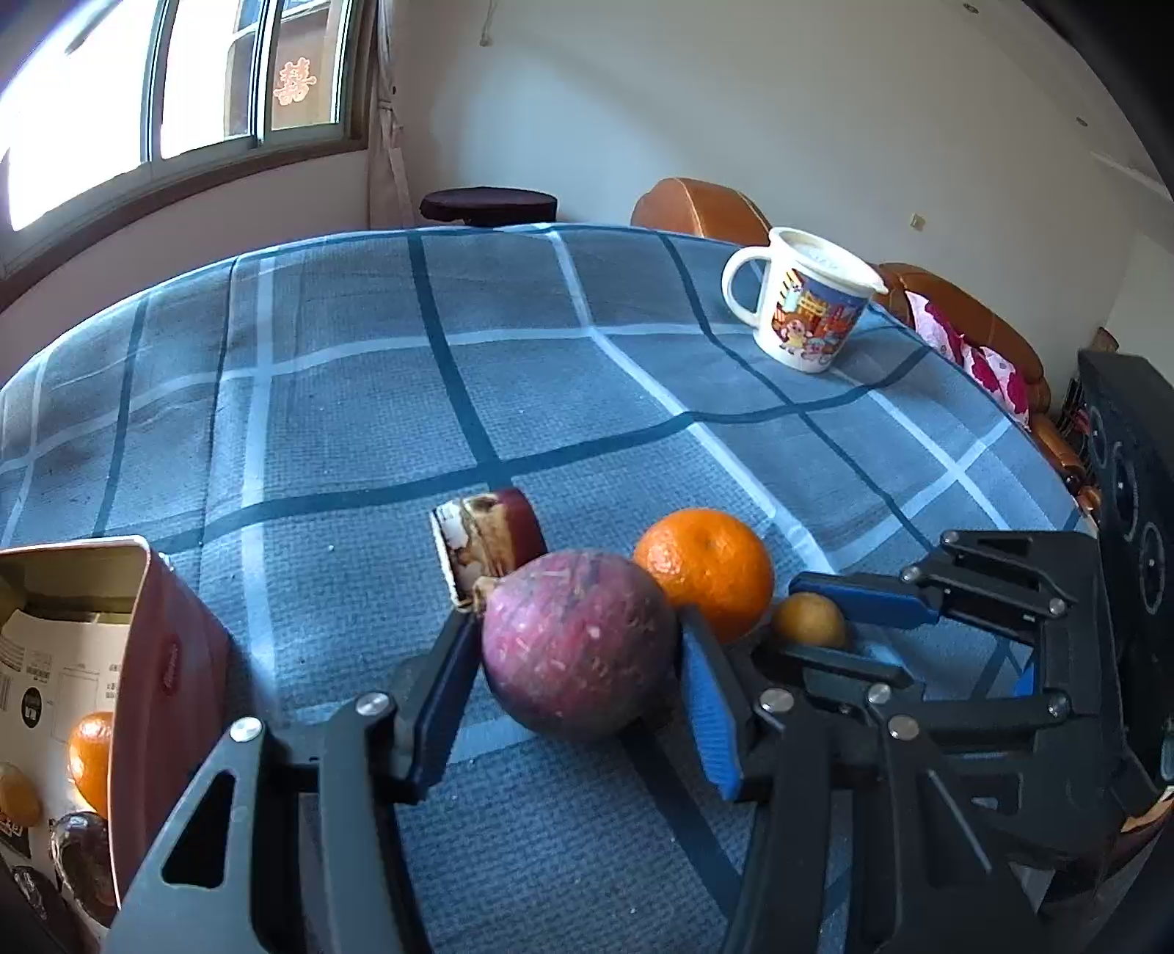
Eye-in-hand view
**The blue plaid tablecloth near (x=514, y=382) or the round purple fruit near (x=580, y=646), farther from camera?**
The blue plaid tablecloth.

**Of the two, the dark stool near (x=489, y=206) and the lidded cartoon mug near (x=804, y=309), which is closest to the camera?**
It's the lidded cartoon mug.

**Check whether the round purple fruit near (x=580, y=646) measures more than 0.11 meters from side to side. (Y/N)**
N.

